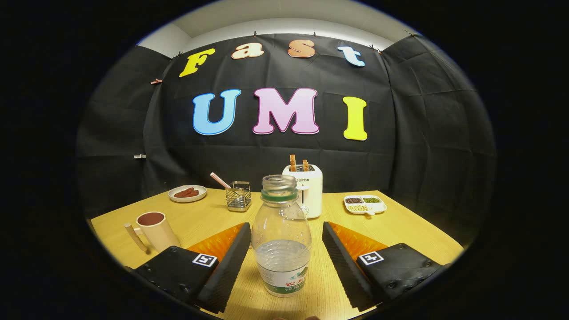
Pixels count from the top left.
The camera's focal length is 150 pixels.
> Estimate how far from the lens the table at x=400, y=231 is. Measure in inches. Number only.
11
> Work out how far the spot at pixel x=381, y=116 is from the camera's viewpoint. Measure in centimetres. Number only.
73
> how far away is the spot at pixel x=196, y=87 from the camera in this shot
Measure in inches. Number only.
27
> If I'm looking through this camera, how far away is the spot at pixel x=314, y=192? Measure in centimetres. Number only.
41
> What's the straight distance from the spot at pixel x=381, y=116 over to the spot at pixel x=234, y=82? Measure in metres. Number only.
0.93
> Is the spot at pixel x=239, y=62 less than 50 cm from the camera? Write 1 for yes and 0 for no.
0
